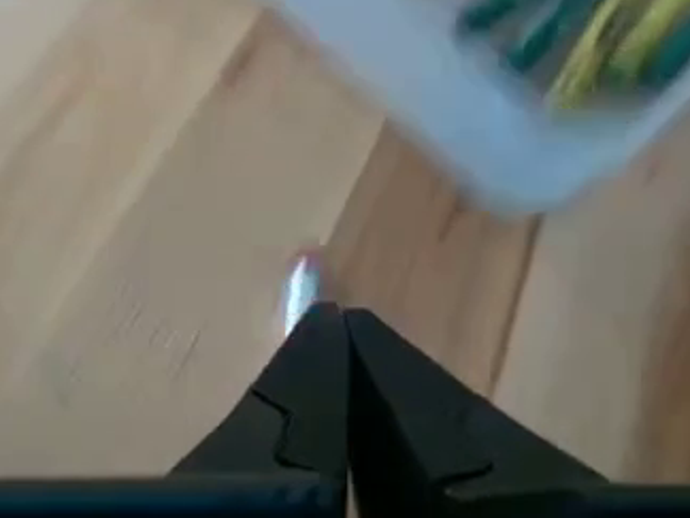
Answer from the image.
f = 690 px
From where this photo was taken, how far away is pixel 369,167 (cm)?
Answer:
Pixel 369,167 sits about 17cm away.
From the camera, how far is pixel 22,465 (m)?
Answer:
Roughly 0.13m.
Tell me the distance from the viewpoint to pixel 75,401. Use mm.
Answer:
Approximately 132mm.
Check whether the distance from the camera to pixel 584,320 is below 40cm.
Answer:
yes
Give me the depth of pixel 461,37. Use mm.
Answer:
About 186mm.
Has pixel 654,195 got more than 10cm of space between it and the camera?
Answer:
yes
